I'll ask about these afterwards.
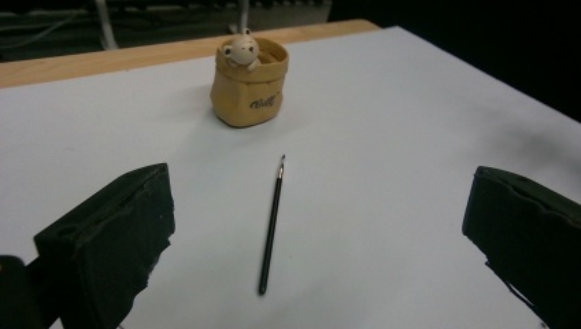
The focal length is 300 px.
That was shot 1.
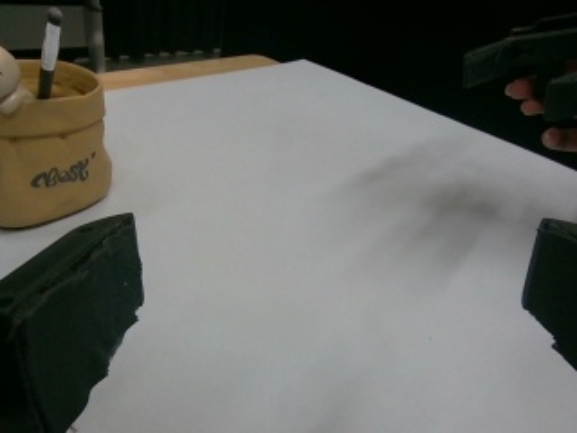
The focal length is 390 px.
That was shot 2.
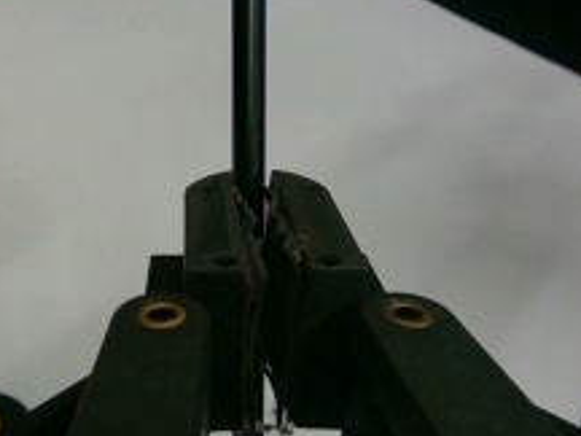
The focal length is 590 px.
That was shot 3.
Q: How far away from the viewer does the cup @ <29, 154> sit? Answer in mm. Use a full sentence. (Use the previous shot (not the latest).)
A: In camera coordinates, the cup @ <29, 154> has a depth of 212mm.
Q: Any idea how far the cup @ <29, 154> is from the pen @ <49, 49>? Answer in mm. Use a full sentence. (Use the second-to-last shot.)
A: The estimated distance from the pen @ <49, 49> to the cup @ <29, 154> is 58mm.
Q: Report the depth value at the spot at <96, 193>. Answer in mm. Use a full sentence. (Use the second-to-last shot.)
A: The range from the camera to the spot at <96, 193> is 258mm.
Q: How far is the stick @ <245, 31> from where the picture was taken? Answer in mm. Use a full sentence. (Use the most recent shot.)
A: The estimated depth of the stick @ <245, 31> from the camera is 99mm.
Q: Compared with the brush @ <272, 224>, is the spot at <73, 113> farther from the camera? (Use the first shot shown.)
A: yes
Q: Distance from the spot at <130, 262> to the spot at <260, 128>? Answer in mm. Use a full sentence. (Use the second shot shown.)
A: From the spot at <260, 128> to the spot at <130, 262> it is 343mm.
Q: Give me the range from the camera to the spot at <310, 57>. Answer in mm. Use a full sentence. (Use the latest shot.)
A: Relative to the camera, the spot at <310, 57> sits at a depth of 426mm.
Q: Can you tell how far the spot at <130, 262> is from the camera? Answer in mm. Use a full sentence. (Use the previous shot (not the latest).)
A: The image puts the spot at <130, 262> at a depth of 87mm.
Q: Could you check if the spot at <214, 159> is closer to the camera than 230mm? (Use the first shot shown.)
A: no
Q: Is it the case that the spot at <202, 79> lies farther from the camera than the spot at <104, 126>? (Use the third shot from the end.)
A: yes
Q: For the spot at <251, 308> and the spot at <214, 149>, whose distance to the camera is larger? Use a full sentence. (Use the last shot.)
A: Between the spot at <251, 308> and the spot at <214, 149>, the object deeper in the scene is the spot at <214, 149>.
